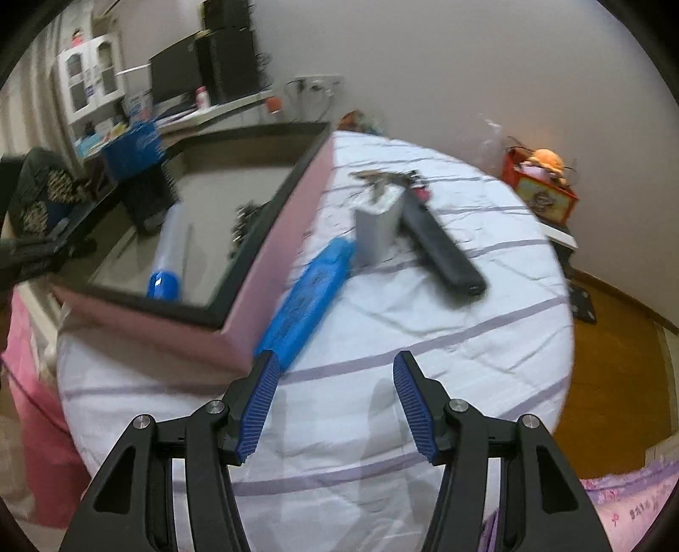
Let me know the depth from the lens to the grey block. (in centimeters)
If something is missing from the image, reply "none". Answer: 16.7
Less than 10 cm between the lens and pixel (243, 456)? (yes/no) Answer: yes
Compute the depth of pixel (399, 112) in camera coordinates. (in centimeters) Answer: 92.1
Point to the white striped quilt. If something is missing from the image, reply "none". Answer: (425, 340)
